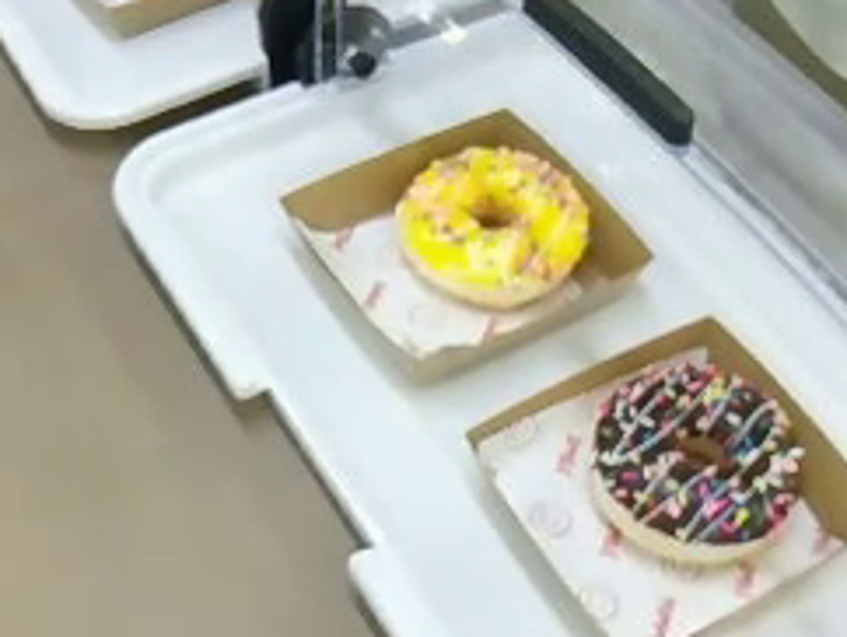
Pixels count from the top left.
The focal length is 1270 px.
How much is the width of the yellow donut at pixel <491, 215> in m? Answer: 0.093
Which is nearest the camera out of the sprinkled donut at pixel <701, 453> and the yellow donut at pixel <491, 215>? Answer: sprinkled donut
